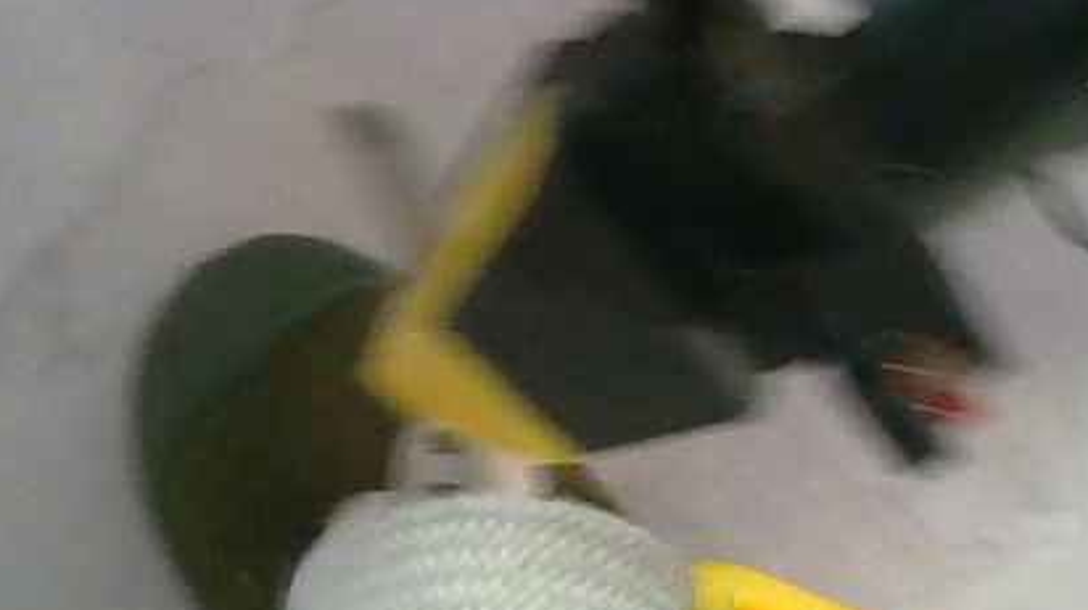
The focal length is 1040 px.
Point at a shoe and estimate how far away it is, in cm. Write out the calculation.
Location: (246, 415)
Edge pixels: (174, 564), (356, 251)
Size in the image = sqrt((356 - 174)^2 + (564 - 251)^2) = 362 px
Actual size: about 9.6 cm
Distance from the camera = focal length * actual size / size in the image = 1040 * 9.6 / 362 = 27.6 cm
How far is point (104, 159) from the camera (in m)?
0.342
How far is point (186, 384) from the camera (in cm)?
27.3
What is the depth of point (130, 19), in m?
0.373
